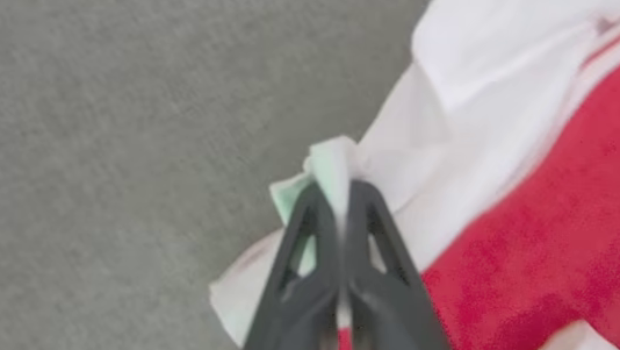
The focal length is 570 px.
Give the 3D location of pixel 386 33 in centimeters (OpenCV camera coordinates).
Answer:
(2.9, -5.6, 21.8)

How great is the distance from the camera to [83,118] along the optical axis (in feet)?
0.71

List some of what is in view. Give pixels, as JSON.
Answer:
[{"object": "white sleeve", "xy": [497, 57]}]

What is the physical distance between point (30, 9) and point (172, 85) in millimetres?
60

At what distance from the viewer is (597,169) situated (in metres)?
0.20

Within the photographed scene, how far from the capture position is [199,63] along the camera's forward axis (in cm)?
21.7

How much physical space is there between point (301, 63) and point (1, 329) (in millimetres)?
149

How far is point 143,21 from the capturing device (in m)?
0.21

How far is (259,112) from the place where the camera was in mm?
219

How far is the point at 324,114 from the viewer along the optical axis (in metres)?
0.22

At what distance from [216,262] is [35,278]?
0.07 metres

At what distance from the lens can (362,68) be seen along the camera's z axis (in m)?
0.22

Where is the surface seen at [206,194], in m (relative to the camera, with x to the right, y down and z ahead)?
(-0.040, 0.007, 0.220)

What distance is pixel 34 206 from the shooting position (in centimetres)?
21.8

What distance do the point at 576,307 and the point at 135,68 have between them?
0.600ft
